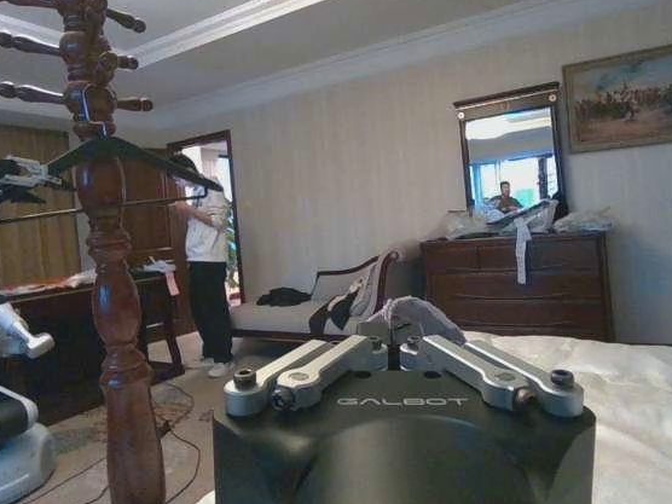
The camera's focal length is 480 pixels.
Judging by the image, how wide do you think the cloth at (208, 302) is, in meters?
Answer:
0.286
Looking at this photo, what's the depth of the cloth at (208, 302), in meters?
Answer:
3.682
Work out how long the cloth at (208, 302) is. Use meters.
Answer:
0.786
